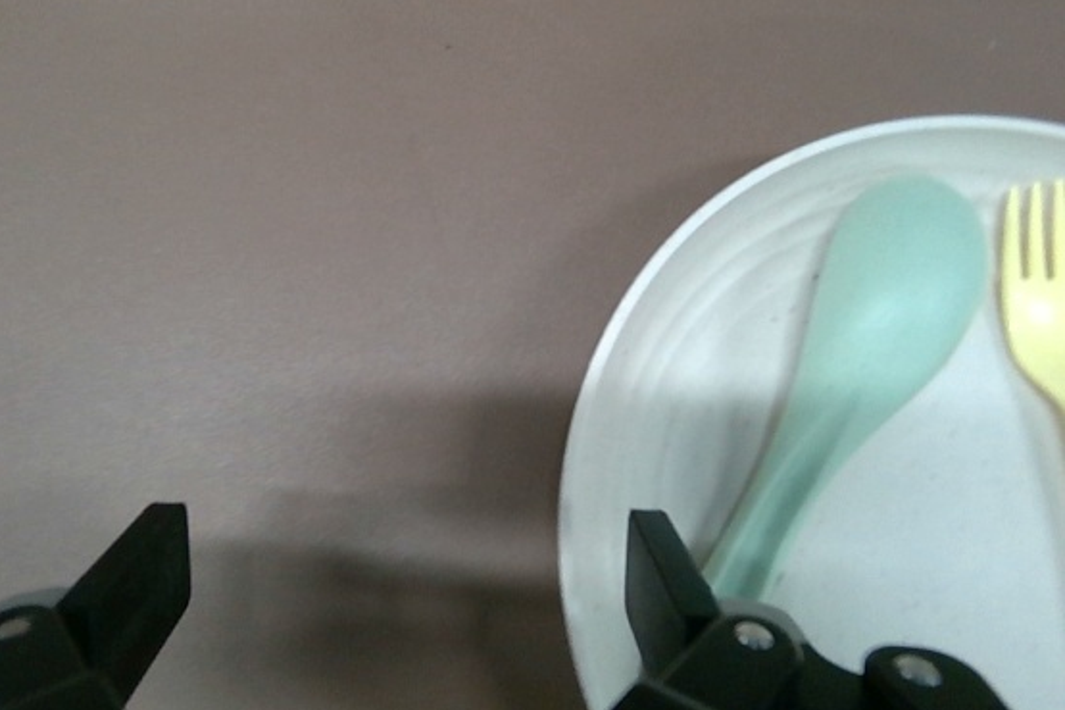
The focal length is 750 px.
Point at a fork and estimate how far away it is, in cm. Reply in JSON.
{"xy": [1033, 251], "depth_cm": 19.2}
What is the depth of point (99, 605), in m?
0.115
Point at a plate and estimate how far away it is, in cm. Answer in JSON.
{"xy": [931, 545], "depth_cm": 18.3}
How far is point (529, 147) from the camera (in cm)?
21.5
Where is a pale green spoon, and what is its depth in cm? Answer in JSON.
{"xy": [904, 270], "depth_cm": 17.9}
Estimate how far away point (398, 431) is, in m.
0.197
